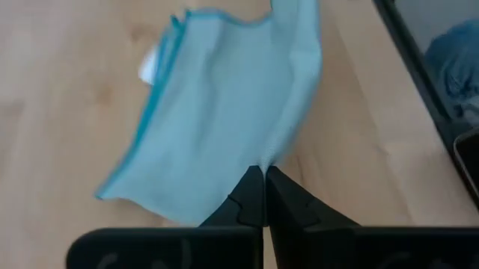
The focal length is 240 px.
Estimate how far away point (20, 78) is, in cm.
26.2
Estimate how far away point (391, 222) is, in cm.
16.6
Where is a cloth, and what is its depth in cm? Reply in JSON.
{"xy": [224, 112], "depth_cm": 20.9}
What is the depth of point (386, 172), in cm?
18.0
